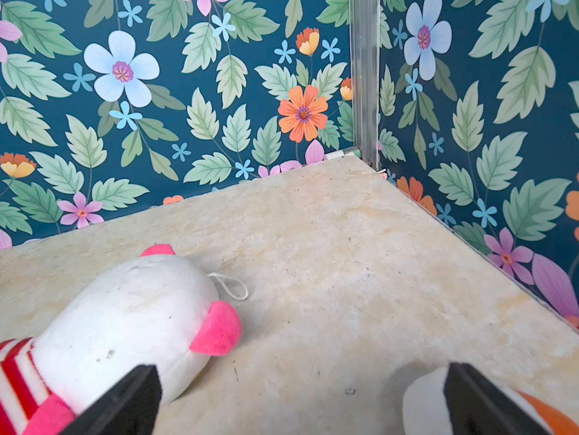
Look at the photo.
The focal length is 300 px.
- What's the camera-distance offset of the surface at (170, 61) beyond the surface at (561, 299)?
(A) 603 millimeters
(B) 131 millimeters
(C) 281 millimeters
- B
- What's the camera-distance offset of the surface at (547, 20) beyond the surface at (112, 416)?
(A) 147 millimeters
(B) 442 millimeters
(C) 255 millimeters
- A
- Guess how far the surface at (211, 398) is from the lens.
(A) 339 millimeters
(B) 220 millimeters
- B
- How far is the surface at (356, 357) from where the picture was taken?
(A) 143 millimeters
(B) 90 millimeters
(C) 229 millimeters
- C
- Check whether the distance from the camera to the surface at (540, 381) exceeds 90 millimeters.
(A) No
(B) Yes
- B
- Estimate the distance that separates the surface at (540, 381) and the surface at (547, 20).
(A) 242 millimeters
(B) 455 millimeters
- A
- If I drew a straight line from the surface at (561, 299) to the surface at (211, 398), how long would it be?
(A) 144 millimeters
(B) 304 millimeters
- B
